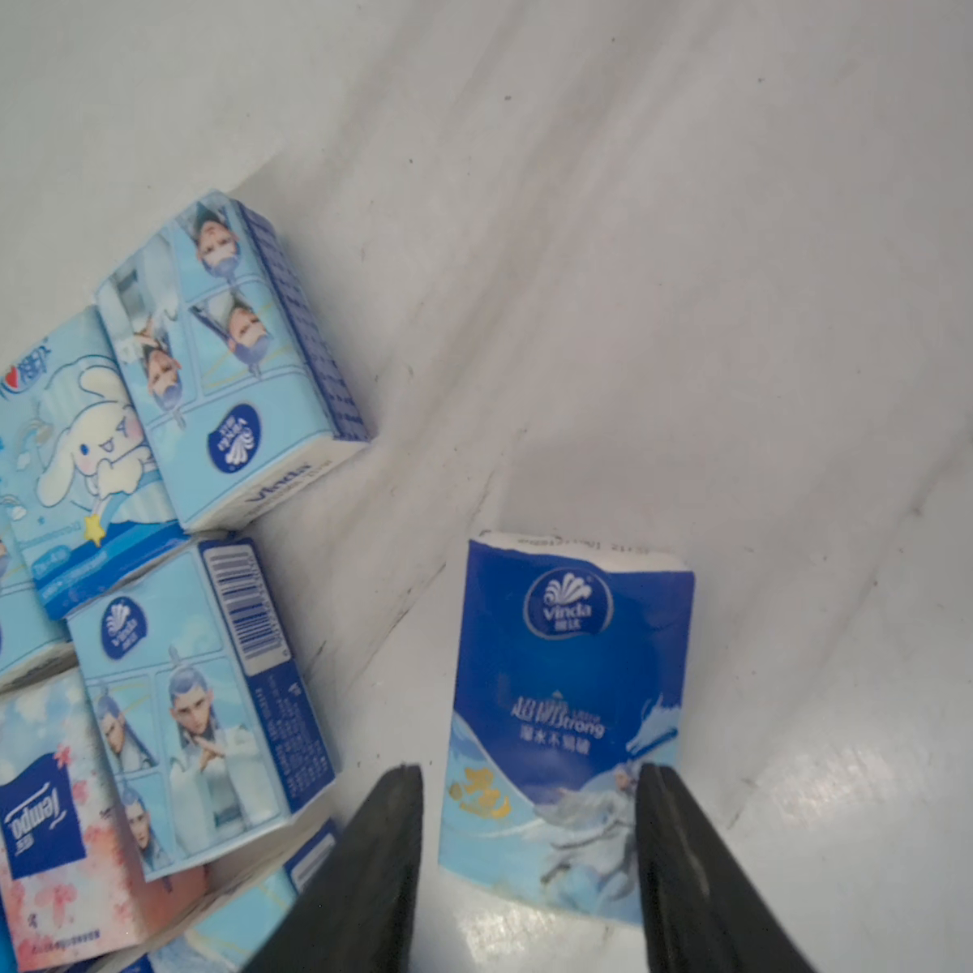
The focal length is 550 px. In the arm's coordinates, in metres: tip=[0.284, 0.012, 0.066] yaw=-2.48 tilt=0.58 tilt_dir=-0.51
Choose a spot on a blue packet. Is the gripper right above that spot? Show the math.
Blue packet: pixel (563, 715)
Spot straight below the gripper: (544, 767)
Offset right in the image: about 0.004 m
Offset up in the image: about 0.010 m
Image right, in the arm's axes = (cos(yaw), sin(yaw)) = (cos(-2.48), sin(-2.48)) = (-0.789, -0.614)
Image up, in the arm's axes = (-sin(yaw), cos(yaw)) = (0.614, -0.789)
Move = offset right * image right + offset up * image up = 0.004 * (-0.789, -0.614) + 0.010 * (0.614, -0.789) = (0.003, -0.010) m
Target = tip + move = (0.284, 0.012) + (0.003, -0.010) = (0.287, 0.002) m
Distance to move = sqrt(0.003^2 + (-0.010)^2) = 0.010 m
Lined up (within 0.02 m)? 0.010 < 0.02, so yes
